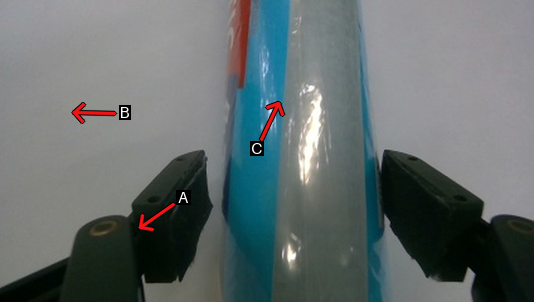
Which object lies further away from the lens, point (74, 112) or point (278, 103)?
Point (74, 112).

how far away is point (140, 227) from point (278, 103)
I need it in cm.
4.6 centimetres.

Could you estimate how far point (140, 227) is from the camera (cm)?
6.5 centimetres.

